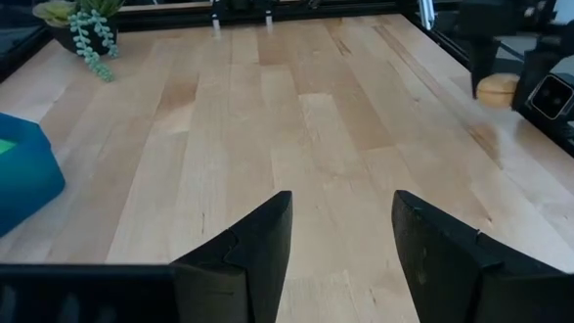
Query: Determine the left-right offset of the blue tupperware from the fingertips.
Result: The side offset from the fingertips to the blue tupperware works out to 10.2 inches left.
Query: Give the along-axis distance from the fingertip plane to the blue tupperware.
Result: Looking down the gripper's axis, the fingertips are behind the blue tupperware by 6.0 inches.
